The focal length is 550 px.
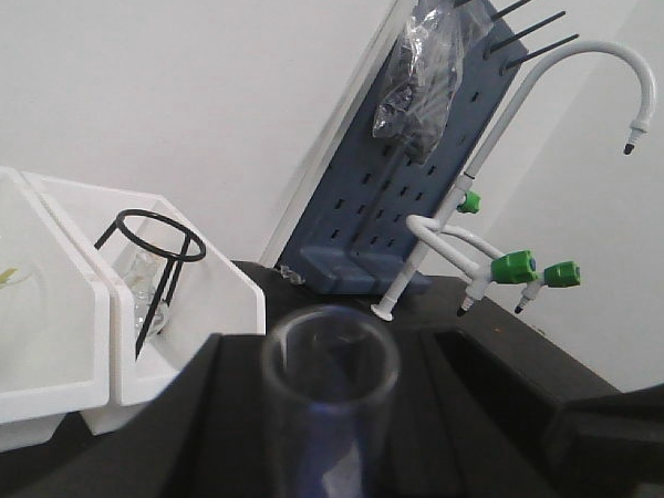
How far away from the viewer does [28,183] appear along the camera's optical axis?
474 millimetres

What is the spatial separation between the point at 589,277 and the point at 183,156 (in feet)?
3.62

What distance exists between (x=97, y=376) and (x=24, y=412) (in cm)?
4.8

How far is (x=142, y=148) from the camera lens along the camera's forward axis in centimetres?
63.1

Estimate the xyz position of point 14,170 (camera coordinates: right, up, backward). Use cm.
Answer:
(-28.0, 6.9, -48.1)

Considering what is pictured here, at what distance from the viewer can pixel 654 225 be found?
4.297ft

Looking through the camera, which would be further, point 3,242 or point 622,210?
point 622,210

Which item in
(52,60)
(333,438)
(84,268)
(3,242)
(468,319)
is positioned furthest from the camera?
(468,319)

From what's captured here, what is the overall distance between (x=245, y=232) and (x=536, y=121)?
872 millimetres

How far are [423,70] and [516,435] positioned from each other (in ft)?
2.14

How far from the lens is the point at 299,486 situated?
0.07m

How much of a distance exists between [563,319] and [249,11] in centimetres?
113.8

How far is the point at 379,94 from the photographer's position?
0.82m

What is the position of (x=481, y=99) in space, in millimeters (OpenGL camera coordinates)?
(287, 288, -1054)

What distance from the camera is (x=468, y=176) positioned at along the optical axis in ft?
2.94

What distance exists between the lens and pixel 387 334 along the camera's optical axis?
0.309 ft

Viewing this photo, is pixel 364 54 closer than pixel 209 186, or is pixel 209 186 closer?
pixel 209 186

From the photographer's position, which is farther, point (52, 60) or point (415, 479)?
point (52, 60)

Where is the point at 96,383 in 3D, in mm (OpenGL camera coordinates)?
(-156, -89, -365)

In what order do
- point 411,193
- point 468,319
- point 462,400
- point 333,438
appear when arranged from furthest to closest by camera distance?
point 468,319 > point 411,193 > point 462,400 > point 333,438

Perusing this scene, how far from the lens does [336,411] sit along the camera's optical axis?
74 mm

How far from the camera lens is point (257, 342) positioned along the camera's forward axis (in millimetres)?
112

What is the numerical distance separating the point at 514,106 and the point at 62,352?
0.74 metres
